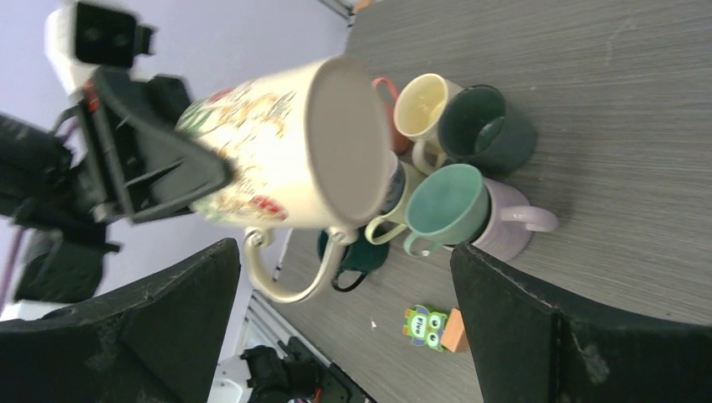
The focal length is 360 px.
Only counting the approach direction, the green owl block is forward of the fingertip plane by 10.7 cm.
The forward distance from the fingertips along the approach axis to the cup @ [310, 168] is 4.7 cm.
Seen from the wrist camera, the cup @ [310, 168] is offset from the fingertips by 1.7 cm to the left.
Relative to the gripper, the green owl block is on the right.
